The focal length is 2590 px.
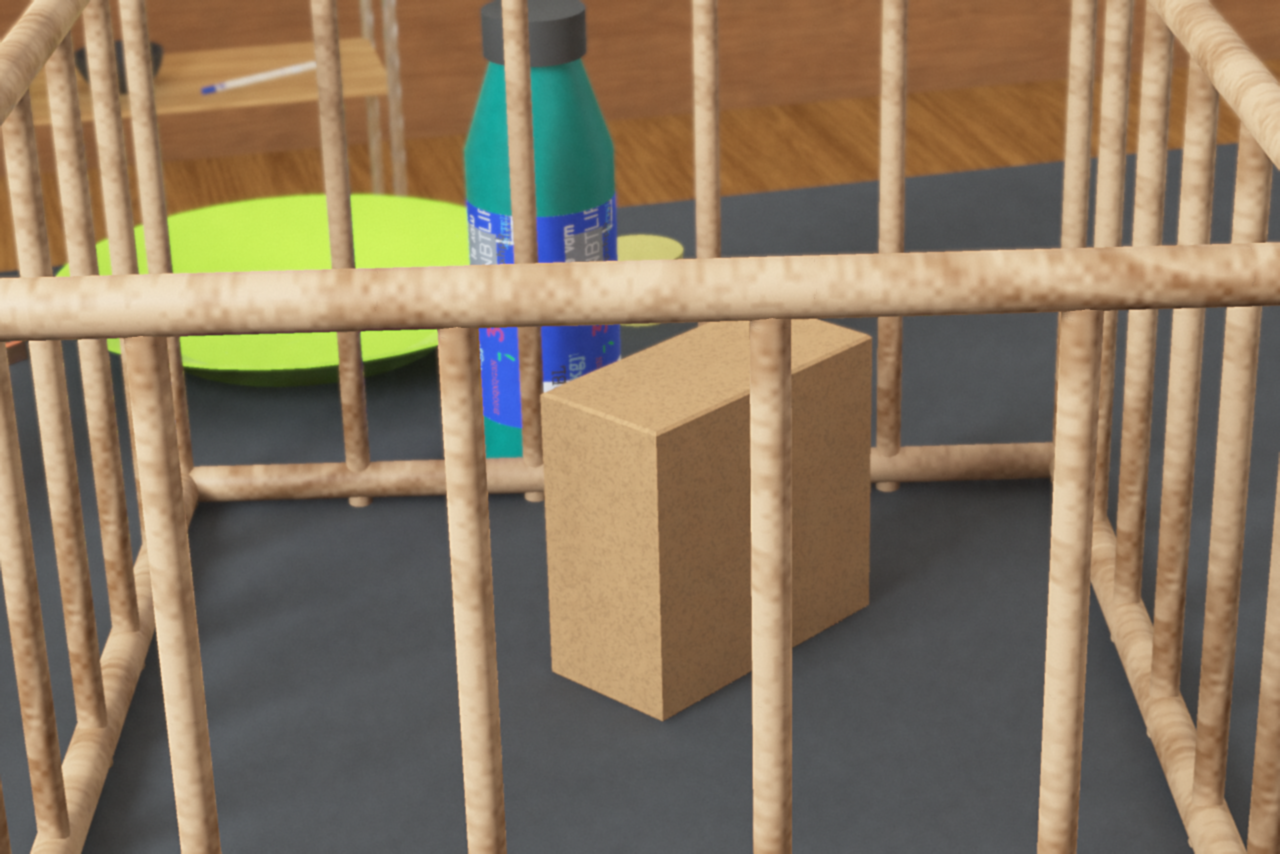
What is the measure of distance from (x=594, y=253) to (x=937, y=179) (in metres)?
0.300

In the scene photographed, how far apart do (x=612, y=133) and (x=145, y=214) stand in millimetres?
3506

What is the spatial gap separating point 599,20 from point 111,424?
3613 millimetres

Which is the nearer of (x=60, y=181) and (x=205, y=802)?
(x=205, y=802)

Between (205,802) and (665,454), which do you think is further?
(665,454)

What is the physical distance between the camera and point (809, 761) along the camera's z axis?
618 mm

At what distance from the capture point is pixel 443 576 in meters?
0.712

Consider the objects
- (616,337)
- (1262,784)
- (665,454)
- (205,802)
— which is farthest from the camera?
(616,337)

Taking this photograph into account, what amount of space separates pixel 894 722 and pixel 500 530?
15.2 cm

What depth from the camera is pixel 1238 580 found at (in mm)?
552

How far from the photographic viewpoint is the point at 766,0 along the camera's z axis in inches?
167.04

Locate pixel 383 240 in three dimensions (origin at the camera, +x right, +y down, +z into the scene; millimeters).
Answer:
(-92, -67, 933)

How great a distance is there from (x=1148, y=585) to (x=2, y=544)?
312 mm

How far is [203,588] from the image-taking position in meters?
0.709

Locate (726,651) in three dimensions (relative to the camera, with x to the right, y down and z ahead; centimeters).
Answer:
(2.2, 5.6, 64.7)

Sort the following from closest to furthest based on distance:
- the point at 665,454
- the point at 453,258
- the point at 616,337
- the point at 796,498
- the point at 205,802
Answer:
the point at 205,802, the point at 665,454, the point at 796,498, the point at 616,337, the point at 453,258

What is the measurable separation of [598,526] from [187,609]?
0.651 feet

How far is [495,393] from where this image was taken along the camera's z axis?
767mm

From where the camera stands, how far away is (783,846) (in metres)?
0.463

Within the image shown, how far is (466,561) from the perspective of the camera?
1.440 ft

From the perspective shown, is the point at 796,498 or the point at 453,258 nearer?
the point at 796,498

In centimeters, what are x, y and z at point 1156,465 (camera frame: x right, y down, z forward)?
(15.3, 1.1, 76.7)

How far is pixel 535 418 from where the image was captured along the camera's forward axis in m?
0.744
